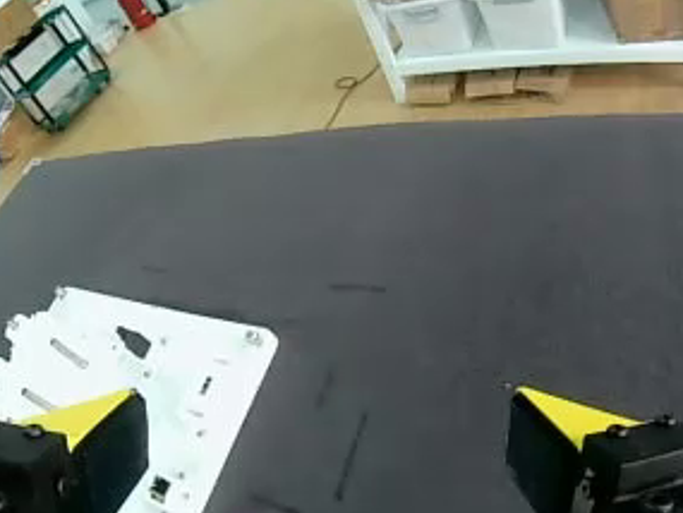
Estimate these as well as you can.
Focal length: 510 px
Q: Distance from camera: which is greater, the point at (518, 202) or the point at (65, 305)?
a: the point at (518, 202)
b: the point at (65, 305)
A: b: the point at (65, 305)
Q: I want to know how far the point at (68, 87) is from the camera.
a: 491.7 cm
b: 305.8 cm
A: b: 305.8 cm
Q: Of the two, the point at (89, 87) and the point at (204, 236), which is closest to the camera?
a: the point at (89, 87)
b: the point at (204, 236)
A: b: the point at (204, 236)
Q: Depth to the point at (641, 317), please.
a: 26.5 cm
b: 9.2 cm
c: 44.8 cm
d: 15.6 cm
A: a: 26.5 cm
Q: What is the distance between the camera and the point at (324, 147)?
a: 34.8 cm
b: 49.1 cm
A: b: 49.1 cm
Q: How long would a straight line from the point at (68, 87) to the point at (89, 87) be?
a: 29.2 cm
b: 50.9 cm
A: a: 29.2 cm
